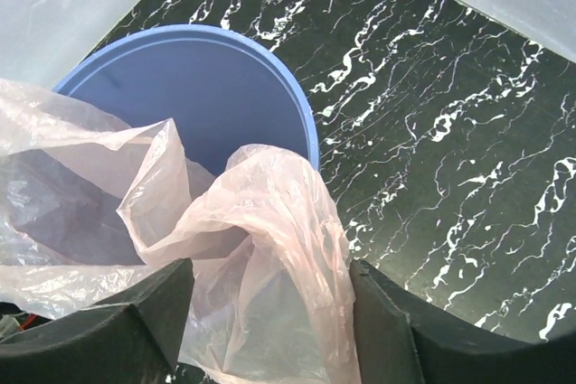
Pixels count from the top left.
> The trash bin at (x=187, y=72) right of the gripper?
No.
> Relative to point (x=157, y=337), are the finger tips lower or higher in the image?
Higher.
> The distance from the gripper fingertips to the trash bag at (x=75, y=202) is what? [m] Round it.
About 0.26 m.
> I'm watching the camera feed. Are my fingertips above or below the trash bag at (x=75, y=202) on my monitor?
Below.
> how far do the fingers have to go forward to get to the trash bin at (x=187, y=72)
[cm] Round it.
About 24 cm.
